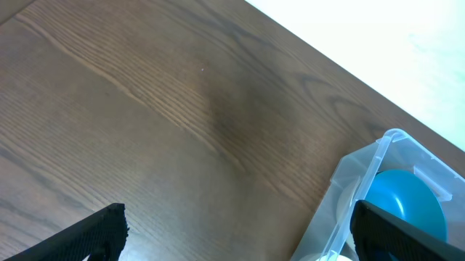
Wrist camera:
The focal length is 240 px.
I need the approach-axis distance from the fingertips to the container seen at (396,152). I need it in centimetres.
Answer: 27.8
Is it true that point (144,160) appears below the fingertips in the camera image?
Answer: no
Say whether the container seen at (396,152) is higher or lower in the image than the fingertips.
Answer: higher
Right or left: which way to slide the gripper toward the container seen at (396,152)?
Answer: right
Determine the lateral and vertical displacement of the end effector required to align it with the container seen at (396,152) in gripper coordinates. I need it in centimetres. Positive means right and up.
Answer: [28.3, -14.1]
